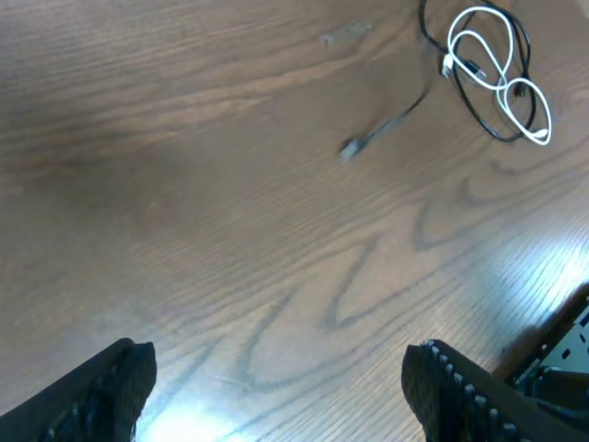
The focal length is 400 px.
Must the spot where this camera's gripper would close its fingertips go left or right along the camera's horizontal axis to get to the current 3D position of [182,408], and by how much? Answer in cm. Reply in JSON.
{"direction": "left", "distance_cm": 8.5}

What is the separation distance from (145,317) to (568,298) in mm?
504

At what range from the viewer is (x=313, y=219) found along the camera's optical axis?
39.9cm

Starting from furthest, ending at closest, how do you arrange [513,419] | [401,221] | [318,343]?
[401,221] > [318,343] > [513,419]

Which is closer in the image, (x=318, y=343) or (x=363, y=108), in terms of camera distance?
(x=318, y=343)

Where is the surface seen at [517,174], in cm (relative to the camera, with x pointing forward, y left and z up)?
(53.1, -29.2, 6.1)

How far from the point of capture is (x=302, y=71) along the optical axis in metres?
0.44

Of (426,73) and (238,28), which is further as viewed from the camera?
(426,73)

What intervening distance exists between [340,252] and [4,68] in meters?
0.34

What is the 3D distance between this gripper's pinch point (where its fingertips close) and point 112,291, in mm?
260

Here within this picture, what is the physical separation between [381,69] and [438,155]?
125mm

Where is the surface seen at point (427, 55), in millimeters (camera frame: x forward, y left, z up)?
(524, -173, 216)

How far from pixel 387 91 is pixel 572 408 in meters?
0.38

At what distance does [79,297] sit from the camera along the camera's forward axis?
0.992 feet

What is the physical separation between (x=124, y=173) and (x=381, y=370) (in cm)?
29.8

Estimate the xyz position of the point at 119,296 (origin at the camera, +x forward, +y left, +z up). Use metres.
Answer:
(0.314, 0.140, -0.060)

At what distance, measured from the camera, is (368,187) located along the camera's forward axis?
17.11 inches

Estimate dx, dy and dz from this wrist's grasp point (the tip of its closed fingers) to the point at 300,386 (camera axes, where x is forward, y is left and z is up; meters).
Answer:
(0.256, -0.009, -0.112)

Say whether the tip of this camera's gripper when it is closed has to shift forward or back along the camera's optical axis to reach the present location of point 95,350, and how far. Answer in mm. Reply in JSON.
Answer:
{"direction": "forward", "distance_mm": 203}

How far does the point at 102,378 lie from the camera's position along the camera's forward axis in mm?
75

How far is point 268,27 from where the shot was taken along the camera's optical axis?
437mm

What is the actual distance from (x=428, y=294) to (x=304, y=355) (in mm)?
157

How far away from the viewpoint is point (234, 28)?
0.42 meters

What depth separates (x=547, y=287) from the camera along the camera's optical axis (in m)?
0.50

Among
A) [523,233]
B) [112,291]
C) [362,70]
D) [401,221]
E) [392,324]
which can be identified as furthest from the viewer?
[523,233]

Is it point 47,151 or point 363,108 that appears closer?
point 47,151

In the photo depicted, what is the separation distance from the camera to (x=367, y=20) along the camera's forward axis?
49.9 cm
